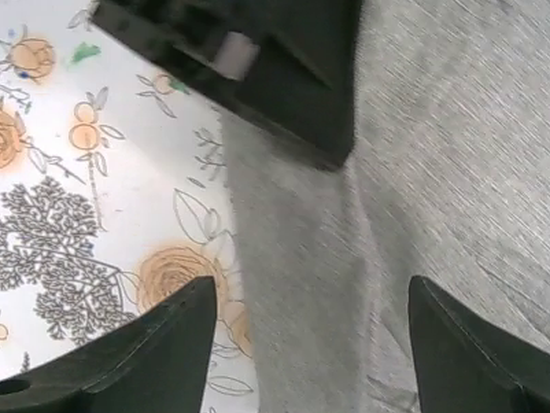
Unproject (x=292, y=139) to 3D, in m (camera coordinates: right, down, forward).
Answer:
(0.006, -0.022, 0.180)

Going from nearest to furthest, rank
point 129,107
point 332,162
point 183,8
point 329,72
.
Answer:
point 183,8 < point 329,72 < point 332,162 < point 129,107

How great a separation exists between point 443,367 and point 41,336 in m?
0.21

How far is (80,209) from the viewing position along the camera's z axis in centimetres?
24.3

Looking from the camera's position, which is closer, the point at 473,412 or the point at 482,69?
the point at 473,412

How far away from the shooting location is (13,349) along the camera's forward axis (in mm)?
259

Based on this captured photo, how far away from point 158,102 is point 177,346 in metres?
0.14

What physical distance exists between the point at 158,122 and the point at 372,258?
10.6cm

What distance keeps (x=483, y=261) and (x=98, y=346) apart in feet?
0.55

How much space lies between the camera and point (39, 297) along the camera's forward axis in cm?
25.3

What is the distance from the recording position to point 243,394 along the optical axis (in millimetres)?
244

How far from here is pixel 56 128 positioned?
239mm

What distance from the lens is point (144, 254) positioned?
0.24m

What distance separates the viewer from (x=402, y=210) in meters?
0.22

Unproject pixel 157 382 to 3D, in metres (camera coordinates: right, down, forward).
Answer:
(-0.021, 0.031, 0.097)

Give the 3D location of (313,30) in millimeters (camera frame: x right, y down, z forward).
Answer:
(12, -53, 164)

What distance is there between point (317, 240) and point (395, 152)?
0.05 m

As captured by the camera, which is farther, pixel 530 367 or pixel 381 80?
pixel 381 80

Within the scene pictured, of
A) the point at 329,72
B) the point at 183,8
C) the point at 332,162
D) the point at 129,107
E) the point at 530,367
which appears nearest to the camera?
the point at 530,367

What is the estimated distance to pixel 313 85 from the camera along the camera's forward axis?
6.90 inches

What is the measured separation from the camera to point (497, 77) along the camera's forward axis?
0.21m

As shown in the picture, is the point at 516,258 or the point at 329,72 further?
the point at 516,258
